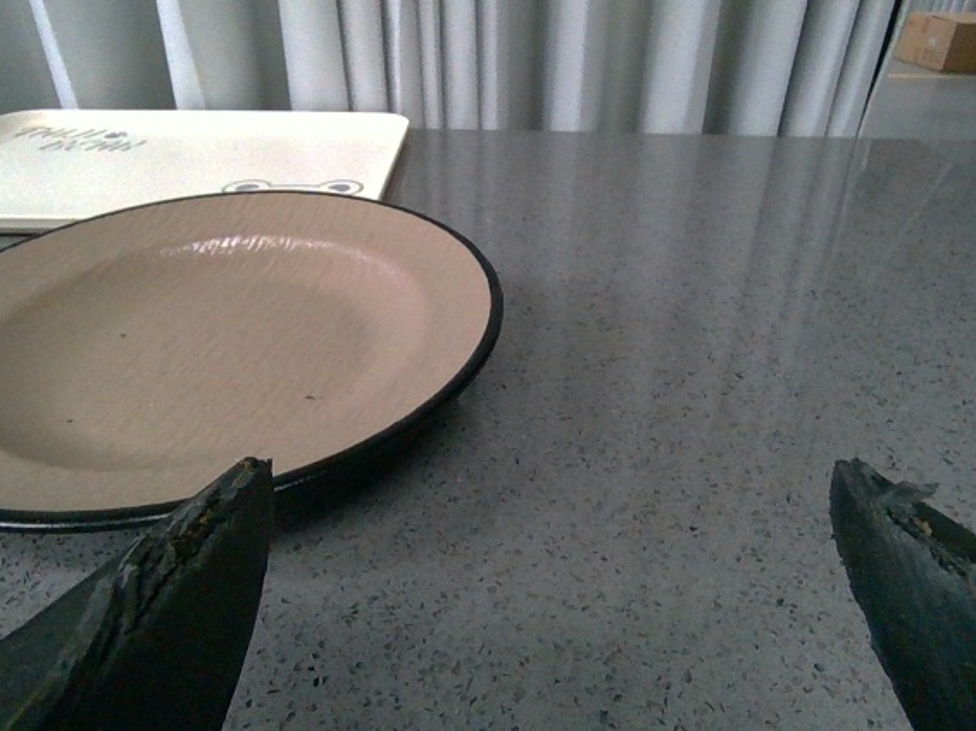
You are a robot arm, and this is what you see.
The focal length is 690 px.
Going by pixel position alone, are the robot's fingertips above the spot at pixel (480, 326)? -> no
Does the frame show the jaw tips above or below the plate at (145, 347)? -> below
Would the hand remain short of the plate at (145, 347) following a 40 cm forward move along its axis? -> no
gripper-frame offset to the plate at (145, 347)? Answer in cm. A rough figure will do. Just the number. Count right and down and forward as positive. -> -15, 8, 17
